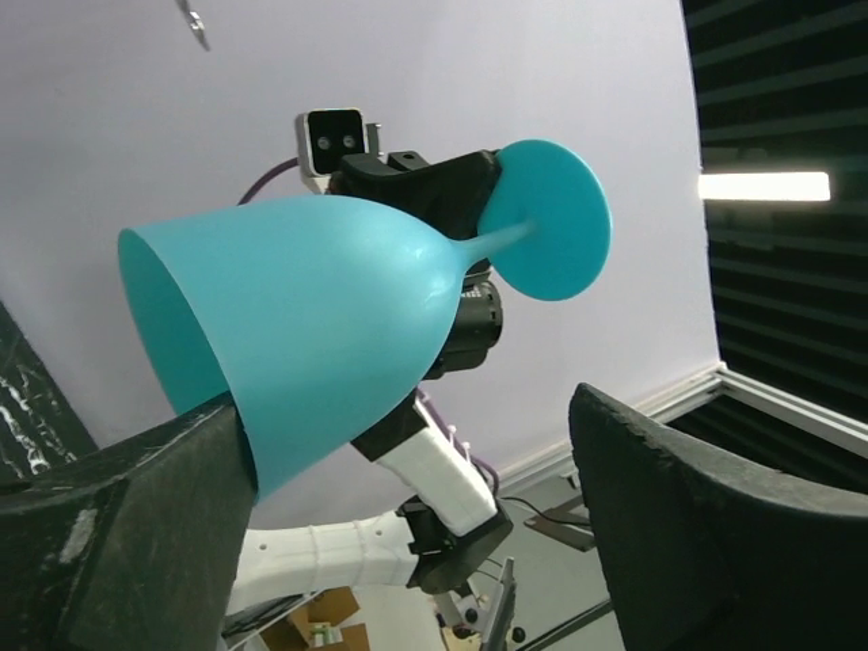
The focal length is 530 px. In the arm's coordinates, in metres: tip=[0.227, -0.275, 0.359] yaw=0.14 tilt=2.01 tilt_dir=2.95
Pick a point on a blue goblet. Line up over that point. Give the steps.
Blue goblet: pixel (308, 305)
Where the gripper would land: (297, 453)
Error right in the image ≈ -0.028 m (measured in the arm's xy plane; from this camera angle, the point appears right of the landing spot)
Error up in the image ≈ -0.023 m (measured in the arm's xy plane; from this camera angle, the point appears above the landing spot)
Image right, in the arm's axes = (cos(yaw), sin(yaw)) = (cos(0.14), sin(0.14)) = (0.990, 0.140)
Image up, in the arm's axes = (-sin(yaw), cos(yaw)) = (-0.140, 0.990)
Move = error right × image right + error up × image up = -0.028 × (0.990, 0.140) + (-0.023) × (-0.140, 0.990) = (-0.025, -0.027) m
Goal = tip + move = (0.227, -0.275) + (-0.025, -0.027) = (0.202, -0.302) m
Distance to move = √((-0.025)² + (-0.027)²) = 0.037 m
Lined up to begin with (within 0.02 m)? 0.037 ≥ 0.02, so no
